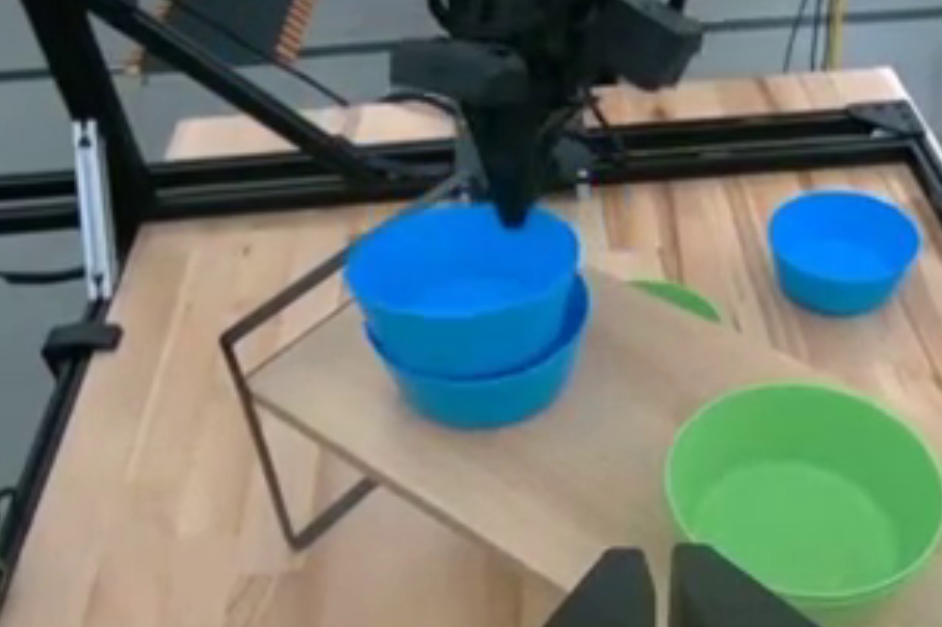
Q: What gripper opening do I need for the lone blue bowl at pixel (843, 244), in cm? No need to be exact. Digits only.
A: 11
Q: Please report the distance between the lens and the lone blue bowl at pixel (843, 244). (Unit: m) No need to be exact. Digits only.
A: 0.83
